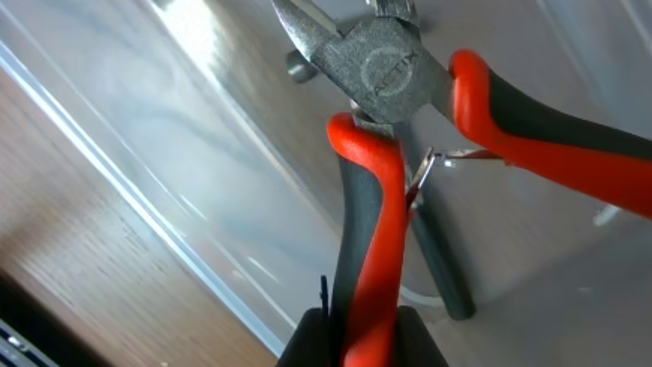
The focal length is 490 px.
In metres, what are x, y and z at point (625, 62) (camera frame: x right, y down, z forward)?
(0.149, -0.061, 0.231)

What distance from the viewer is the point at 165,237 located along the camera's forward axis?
0.317m

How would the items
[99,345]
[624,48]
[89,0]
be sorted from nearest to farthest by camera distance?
[624,48] < [89,0] < [99,345]

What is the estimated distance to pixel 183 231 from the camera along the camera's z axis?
1.029 ft

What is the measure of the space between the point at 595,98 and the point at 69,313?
14.45 inches

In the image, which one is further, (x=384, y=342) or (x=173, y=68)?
(x=173, y=68)

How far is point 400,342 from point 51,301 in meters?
0.348

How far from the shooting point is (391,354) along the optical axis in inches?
3.29

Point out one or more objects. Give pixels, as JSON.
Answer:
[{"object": "cutters", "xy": [382, 68]}]

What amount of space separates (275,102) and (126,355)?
0.745ft

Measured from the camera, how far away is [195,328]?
0.345m

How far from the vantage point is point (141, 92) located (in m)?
0.280

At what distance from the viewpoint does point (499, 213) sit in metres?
0.273

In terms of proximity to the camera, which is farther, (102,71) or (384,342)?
(102,71)

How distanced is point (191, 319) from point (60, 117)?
0.155m

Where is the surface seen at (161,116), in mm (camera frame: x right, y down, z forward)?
(-94, -39, 284)

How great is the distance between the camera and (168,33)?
264 millimetres

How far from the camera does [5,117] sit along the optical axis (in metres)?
0.301
